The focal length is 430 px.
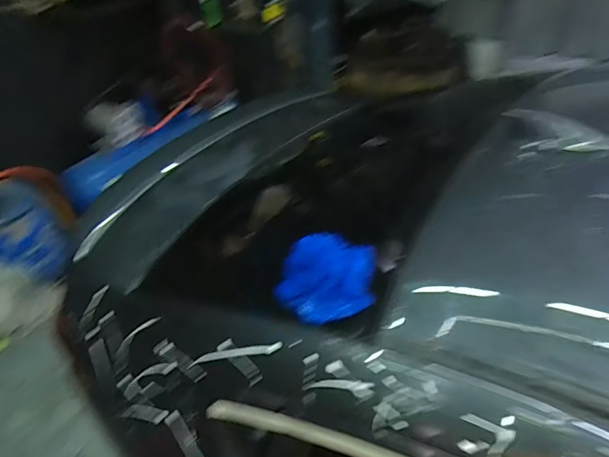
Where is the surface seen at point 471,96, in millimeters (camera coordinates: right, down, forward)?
(782, -618, 2015)

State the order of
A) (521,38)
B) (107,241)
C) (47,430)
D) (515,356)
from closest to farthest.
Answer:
(515,356), (107,241), (47,430), (521,38)

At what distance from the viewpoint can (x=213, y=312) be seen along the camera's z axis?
855mm

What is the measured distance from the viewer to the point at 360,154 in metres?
2.224

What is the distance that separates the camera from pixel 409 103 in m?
2.103

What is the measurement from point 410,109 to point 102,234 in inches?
61.03

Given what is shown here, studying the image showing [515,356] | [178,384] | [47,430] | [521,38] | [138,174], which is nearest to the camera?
[515,356]

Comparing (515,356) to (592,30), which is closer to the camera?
(515,356)

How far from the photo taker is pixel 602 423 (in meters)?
0.440

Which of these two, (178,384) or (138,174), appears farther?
(138,174)

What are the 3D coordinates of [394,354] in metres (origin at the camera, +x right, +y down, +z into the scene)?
(0.116, 0.163, 0.555)

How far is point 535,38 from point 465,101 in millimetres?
500

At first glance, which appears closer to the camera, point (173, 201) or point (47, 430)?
point (173, 201)

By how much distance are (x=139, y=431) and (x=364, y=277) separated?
1.924 feet

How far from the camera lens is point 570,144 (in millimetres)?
775

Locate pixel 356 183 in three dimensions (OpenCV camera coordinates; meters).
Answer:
(0.279, -0.241, 2.294)

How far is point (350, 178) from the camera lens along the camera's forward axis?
2.275 m

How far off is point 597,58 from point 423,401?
2180mm

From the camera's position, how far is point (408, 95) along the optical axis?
6.884 ft

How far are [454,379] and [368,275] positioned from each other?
0.206 meters

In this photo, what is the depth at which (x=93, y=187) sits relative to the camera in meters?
2.297

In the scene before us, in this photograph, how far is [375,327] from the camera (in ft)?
1.937

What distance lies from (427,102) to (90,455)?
215.3 centimetres
